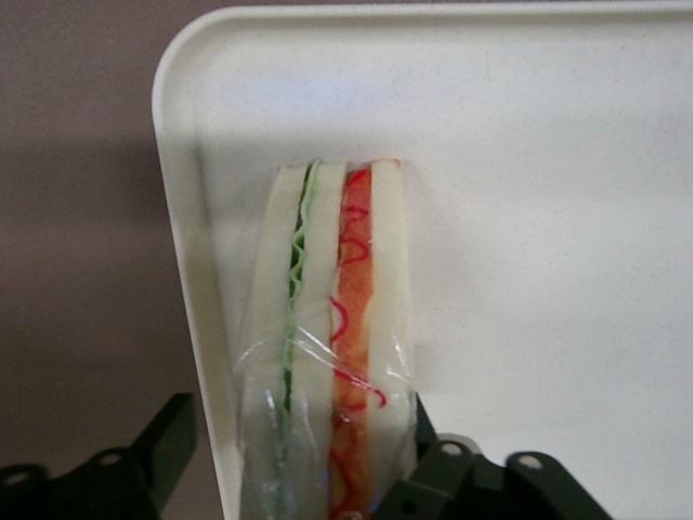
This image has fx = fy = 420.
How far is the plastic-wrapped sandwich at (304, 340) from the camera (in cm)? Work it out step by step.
Real size: about 5.4 cm
Opposite edges: (242, 343), (408, 337)
Size in pixels = sqrt((408 - 242)^2 + (343 - 337)^2) = 166 px
Distance = focal length * real size / size in pixels = 420 * 5.4 / 166 = 13.7 cm
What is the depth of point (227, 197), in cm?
16.9
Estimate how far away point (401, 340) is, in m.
0.138
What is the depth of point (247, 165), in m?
0.164
